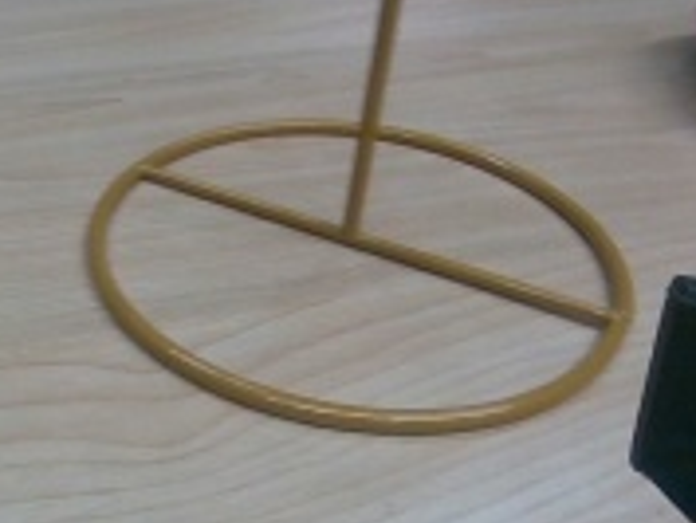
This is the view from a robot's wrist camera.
Judge whether the surface at (662, 418) lies more than 2 inches away from the camera. Answer: Yes
What's farther from the viewpoint: the surface at (371, 446) or the surface at (371, 5)? Answer: surface at (371, 5)
Depth of the surface at (635, 84) from the viewer (inches)? Leave out the unit. Answer: 16.1
how far away is the surface at (88, 253) from the camera in this shot
In inches, please. Leave out the unit. Answer: 9.8
Camera-to-surface at (348, 450) range (inches)? Leave out the unit. Answer: 7.9
How far does the camera sit from the surface at (690, 143) (inches)? Leave out the unit. Answer: 14.4
